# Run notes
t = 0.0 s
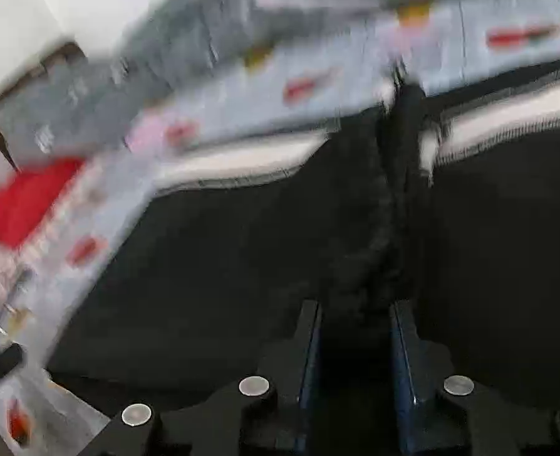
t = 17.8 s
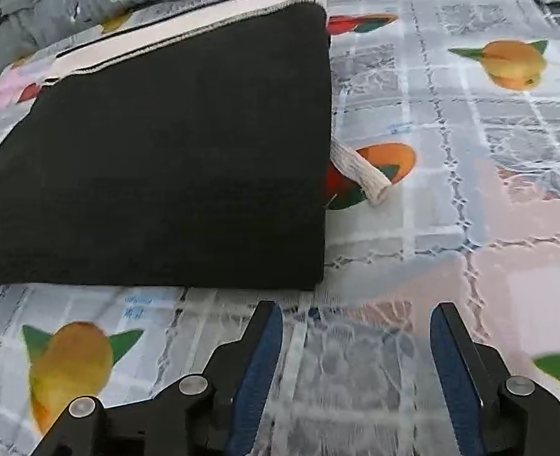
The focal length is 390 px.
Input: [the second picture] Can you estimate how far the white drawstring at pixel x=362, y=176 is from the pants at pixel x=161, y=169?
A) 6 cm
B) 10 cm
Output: B
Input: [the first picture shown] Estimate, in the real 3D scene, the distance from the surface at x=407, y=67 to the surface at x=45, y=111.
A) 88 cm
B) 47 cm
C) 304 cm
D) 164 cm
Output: A
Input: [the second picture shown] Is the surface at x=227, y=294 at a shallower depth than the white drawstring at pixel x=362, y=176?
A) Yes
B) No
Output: A
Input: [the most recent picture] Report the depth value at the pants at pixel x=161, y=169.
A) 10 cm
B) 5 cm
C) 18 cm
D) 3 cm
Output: C
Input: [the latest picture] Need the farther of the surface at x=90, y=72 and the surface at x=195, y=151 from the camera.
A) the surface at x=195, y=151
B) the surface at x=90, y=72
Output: B
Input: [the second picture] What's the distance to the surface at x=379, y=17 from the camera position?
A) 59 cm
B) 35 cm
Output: B
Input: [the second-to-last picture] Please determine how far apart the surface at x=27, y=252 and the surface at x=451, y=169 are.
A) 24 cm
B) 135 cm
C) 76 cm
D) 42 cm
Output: C
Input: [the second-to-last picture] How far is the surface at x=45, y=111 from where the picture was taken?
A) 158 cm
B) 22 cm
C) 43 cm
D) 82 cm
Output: D
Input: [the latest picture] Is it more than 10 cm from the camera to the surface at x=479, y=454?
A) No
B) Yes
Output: A
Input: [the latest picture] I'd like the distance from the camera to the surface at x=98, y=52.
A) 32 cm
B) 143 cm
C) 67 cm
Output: A
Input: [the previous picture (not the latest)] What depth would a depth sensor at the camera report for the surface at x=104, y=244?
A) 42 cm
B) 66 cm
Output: A
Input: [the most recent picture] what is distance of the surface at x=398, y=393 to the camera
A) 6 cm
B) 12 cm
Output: B
